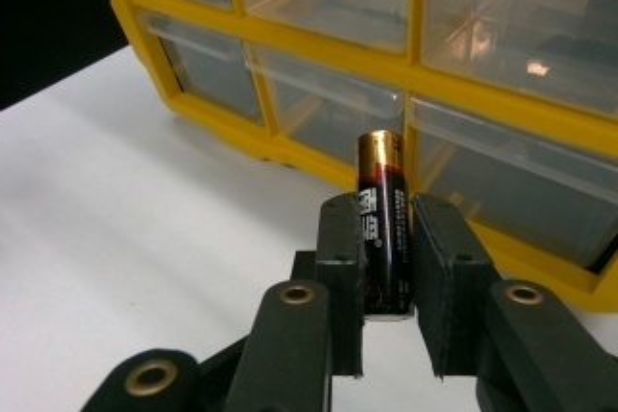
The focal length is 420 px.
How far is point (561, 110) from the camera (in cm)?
17.4
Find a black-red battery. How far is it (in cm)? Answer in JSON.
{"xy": [382, 225], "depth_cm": 9.0}
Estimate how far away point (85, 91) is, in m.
0.446
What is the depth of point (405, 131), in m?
0.234
